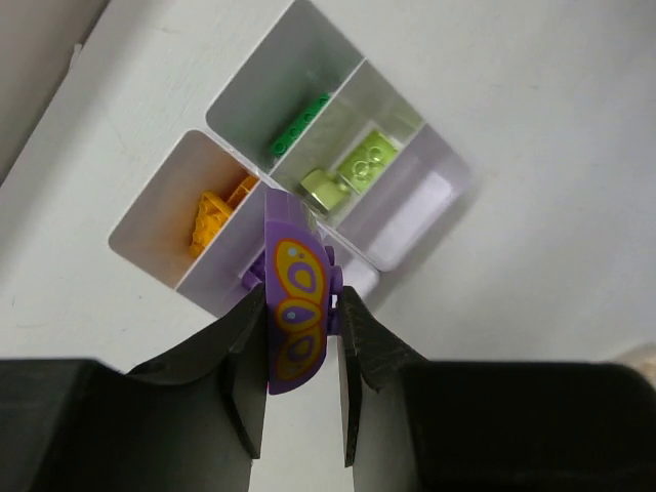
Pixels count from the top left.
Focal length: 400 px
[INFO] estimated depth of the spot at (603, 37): 32.3 centimetres.
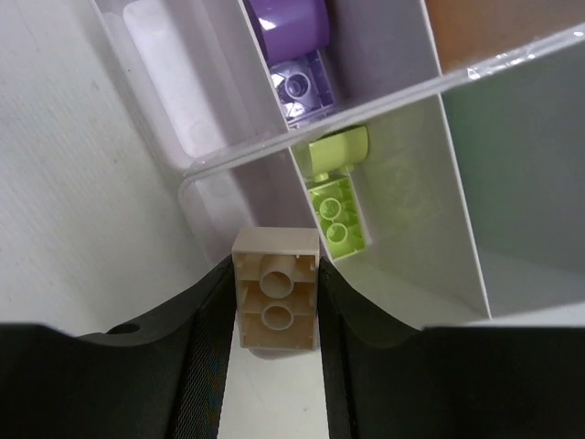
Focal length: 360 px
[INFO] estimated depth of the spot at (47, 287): 21.2 centimetres.
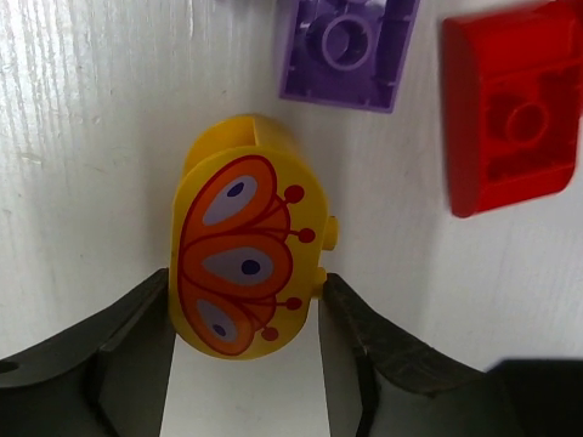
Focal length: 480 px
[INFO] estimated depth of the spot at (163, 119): 13.9 centimetres.
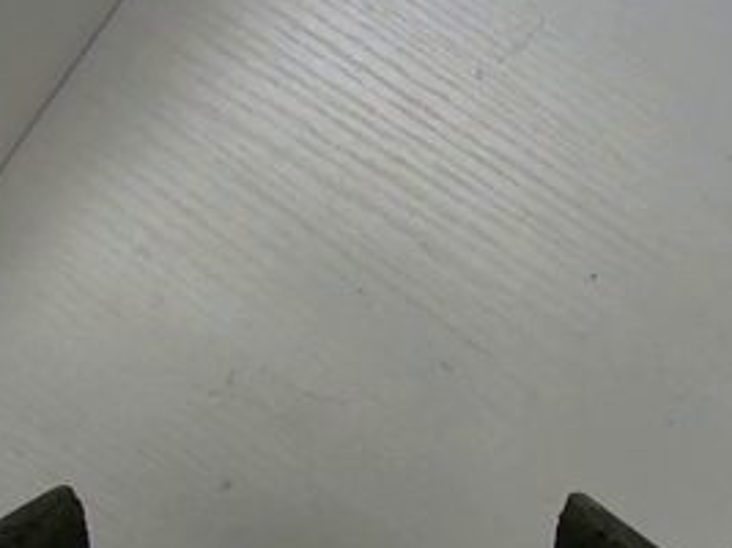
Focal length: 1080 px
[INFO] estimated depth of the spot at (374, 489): 29.3 centimetres.
